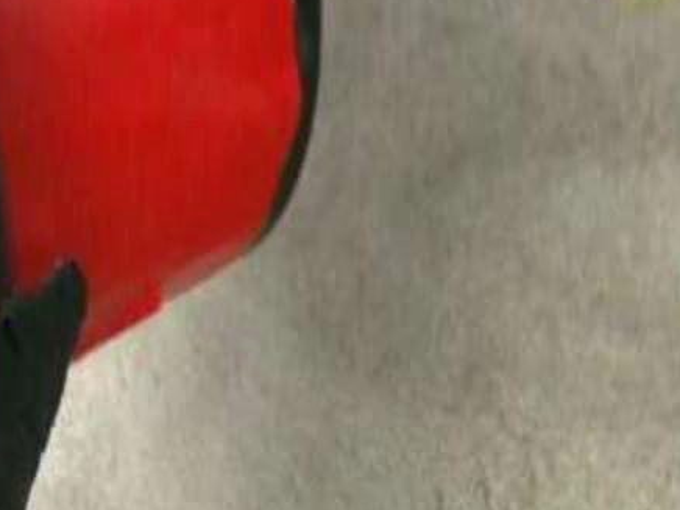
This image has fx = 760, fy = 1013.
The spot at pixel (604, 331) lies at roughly 31.3 centimeters from the camera.
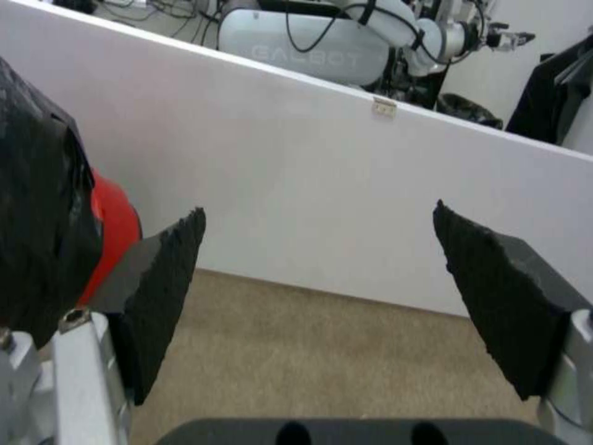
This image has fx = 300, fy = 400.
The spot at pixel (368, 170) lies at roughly 61.6 centimeters from the camera.
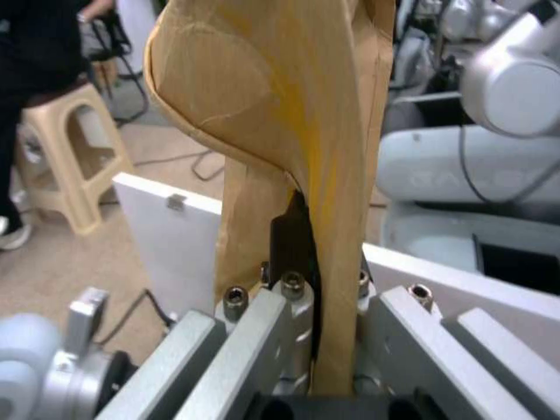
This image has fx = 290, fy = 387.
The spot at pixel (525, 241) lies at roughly 63.3 centimeters from the camera.
